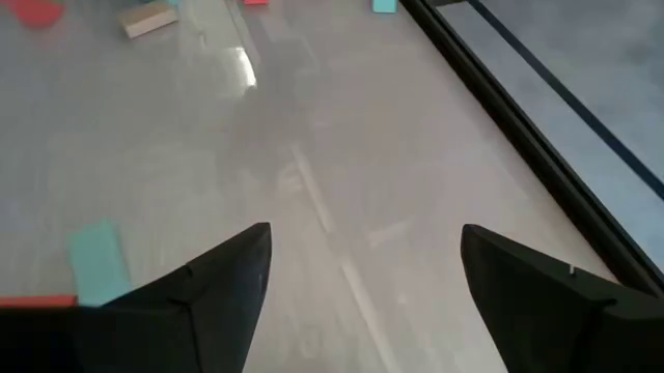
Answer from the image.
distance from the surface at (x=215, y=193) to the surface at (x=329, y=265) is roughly 120 mm
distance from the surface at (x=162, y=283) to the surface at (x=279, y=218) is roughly 228 mm
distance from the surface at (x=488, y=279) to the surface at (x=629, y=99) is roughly 2209 mm
